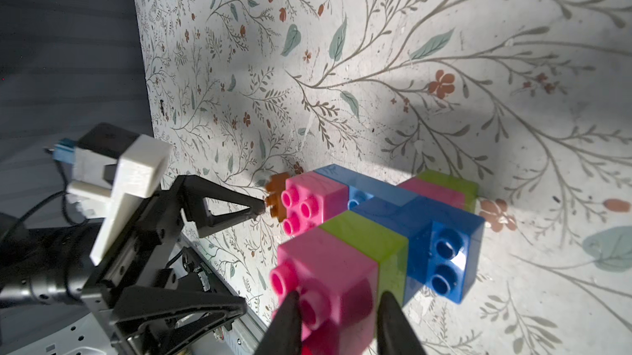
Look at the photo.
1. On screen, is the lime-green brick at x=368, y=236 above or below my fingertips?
above
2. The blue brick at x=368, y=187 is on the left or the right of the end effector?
right
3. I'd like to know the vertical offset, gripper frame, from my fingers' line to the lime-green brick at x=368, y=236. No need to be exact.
0.01 metres up
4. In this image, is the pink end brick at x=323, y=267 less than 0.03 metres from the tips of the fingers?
yes
